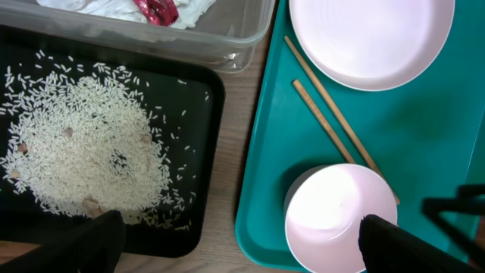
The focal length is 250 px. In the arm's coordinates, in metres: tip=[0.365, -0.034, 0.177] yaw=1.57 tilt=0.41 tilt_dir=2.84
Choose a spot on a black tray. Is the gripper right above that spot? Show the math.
Black tray: pixel (29, 226)
Spot straight below the gripper: (220, 156)
Offset right in the picture ≈ -0.196 m
Offset up in the picture ≈ -0.071 m
Picture right, in the arm's axes = (cos(yaw), sin(yaw)) = (cos(1.57), sin(1.57)) = (0.001, 1.000)
Picture up, in the arm's axes = (-sin(yaw), cos(yaw)) = (-1.000, 0.001)
Move = offset right · picture right + offset up · picture up = -0.196 · (0.001, 1.000) + (-0.071) · (-1.000, 0.001) = (0.071, -0.196) m
Goal = tip + move = (0.365, -0.034) + (0.071, -0.196) = (0.436, -0.230) m
Distance to move = √(0.071² + (-0.196)²) = 0.208 m
Lined up (within 0.02 m)? 0.208 ≥ 0.02, so no
